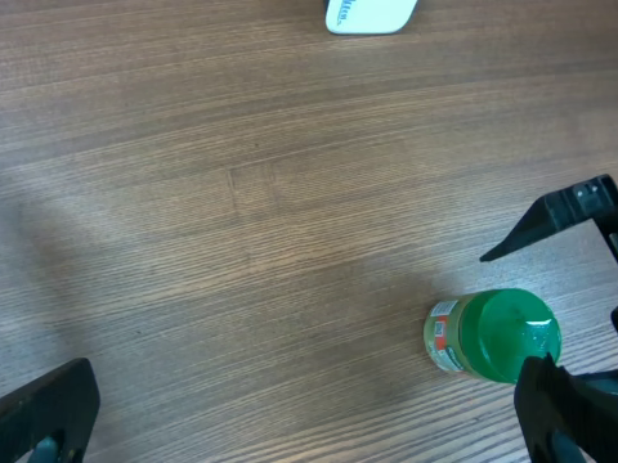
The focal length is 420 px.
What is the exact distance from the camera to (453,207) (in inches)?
15.71

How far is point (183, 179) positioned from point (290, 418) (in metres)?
0.21

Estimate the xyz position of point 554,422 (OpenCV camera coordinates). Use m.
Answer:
(0.048, 0.037, 0.081)

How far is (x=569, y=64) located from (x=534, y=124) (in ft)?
0.34

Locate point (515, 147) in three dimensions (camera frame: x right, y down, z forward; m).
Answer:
(0.215, -0.088, 0.432)

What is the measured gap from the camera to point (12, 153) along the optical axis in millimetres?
332

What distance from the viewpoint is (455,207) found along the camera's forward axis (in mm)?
399

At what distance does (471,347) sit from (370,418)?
0.347 feet

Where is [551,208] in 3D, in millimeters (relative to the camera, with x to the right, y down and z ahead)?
(132, -12, 225)

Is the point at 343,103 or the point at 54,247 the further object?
the point at 343,103

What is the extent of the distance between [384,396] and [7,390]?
281 millimetres

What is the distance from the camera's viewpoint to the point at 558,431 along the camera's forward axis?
80 mm

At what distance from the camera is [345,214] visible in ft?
1.23

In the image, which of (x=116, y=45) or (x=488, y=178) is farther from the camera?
(x=488, y=178)

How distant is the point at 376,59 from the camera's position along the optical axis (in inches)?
16.70

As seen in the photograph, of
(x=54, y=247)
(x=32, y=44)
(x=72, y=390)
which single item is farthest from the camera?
(x=32, y=44)

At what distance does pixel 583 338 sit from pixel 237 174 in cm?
35.8

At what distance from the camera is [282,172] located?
37.3 centimetres

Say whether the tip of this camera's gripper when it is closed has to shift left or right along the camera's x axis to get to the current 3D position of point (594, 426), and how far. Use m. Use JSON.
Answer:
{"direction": "right", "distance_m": 0.050}

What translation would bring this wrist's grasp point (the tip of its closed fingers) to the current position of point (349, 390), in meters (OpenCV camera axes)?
(0.034, 0.095, 0.243)

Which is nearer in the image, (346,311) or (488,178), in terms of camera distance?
(346,311)

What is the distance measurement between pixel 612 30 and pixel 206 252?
0.55 metres

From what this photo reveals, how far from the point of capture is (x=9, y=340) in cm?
29.9

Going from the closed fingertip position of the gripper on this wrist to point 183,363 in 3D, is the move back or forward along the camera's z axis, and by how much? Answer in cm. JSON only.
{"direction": "forward", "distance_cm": 22.3}

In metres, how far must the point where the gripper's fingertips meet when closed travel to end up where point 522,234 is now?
0.20

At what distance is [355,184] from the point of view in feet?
1.26

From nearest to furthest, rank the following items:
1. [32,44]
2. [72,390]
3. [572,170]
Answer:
[72,390], [32,44], [572,170]
